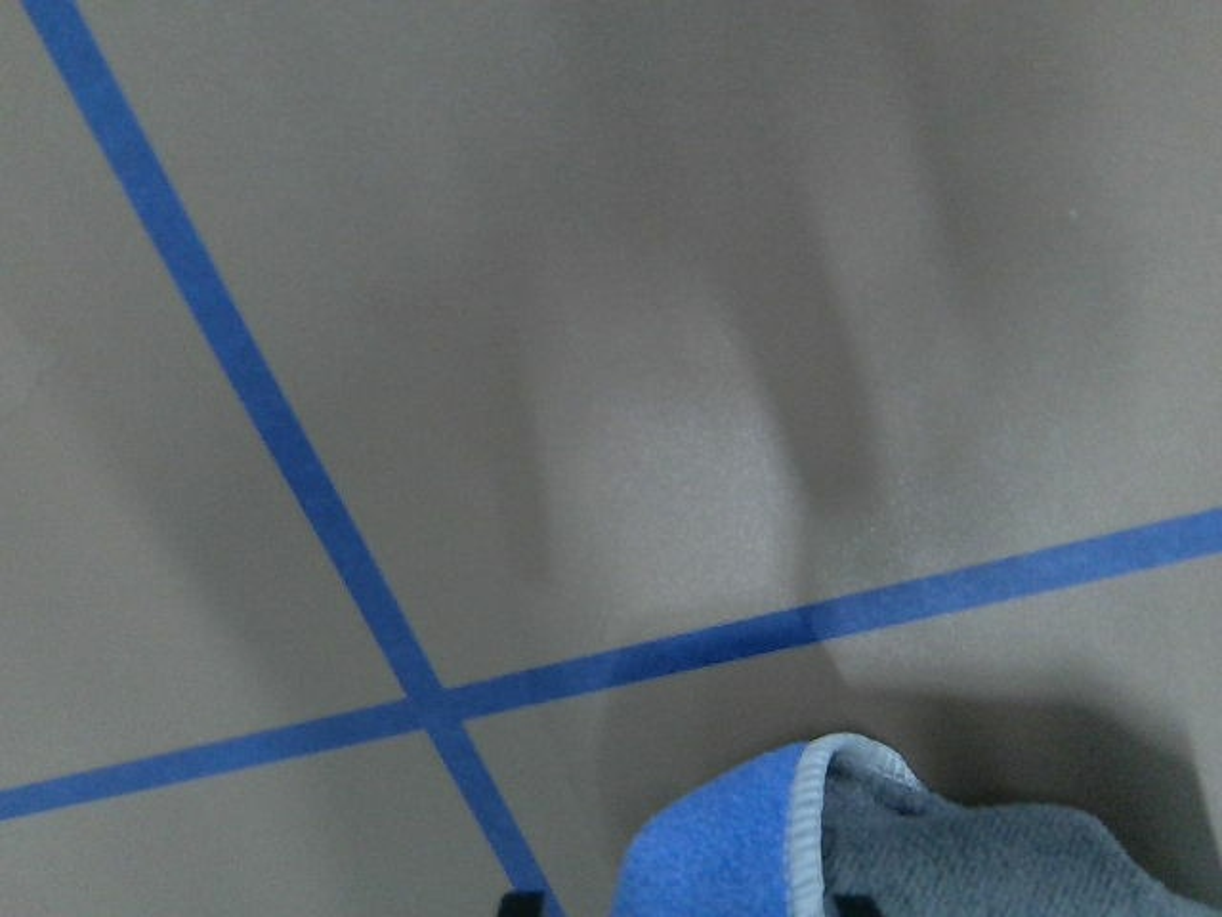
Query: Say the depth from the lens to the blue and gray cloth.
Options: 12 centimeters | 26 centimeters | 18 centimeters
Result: 18 centimeters
